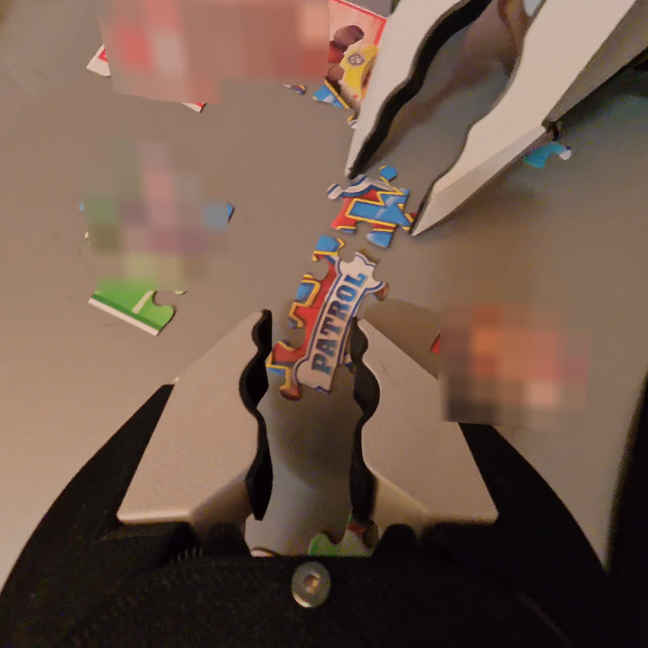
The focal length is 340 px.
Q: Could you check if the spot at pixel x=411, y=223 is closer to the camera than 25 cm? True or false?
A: true
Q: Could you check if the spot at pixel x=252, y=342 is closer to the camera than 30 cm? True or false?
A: true
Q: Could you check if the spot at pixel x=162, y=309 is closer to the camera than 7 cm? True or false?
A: false
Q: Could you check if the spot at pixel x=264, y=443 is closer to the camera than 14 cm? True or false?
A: true
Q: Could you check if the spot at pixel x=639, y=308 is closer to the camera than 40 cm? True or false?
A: true
